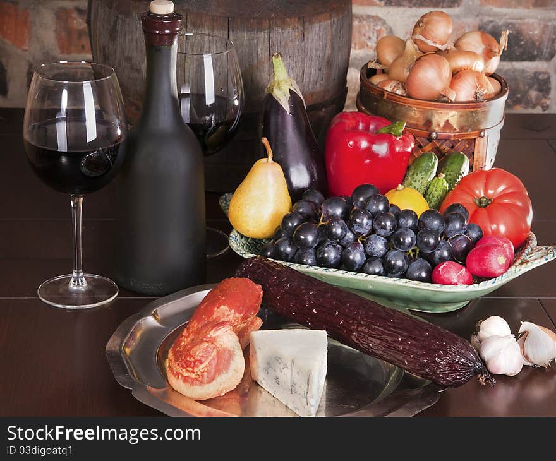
Input: Quick one: is the red wine glass at 74,156 under 0.04 m wide? Return JSON.
Output: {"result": false}
Input: Compare the red wine glass at 74,156 with the copper basket and say which is bigger. Return JSON.
Output: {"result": "red wine glass"}
Input: Which is farther from the spot the photo was taken from, the red wine glass at 74,156 or the copper basket? Return JSON.
Output: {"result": "copper basket"}
Input: I'm curious how long the second wine glass at 209,100 is. Answer in meters. Return JSON.
Output: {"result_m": 0.23}
Input: Camera distance of the bunch of black grape? Answer in meters. Return JSON.
Output: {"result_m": 1.19}
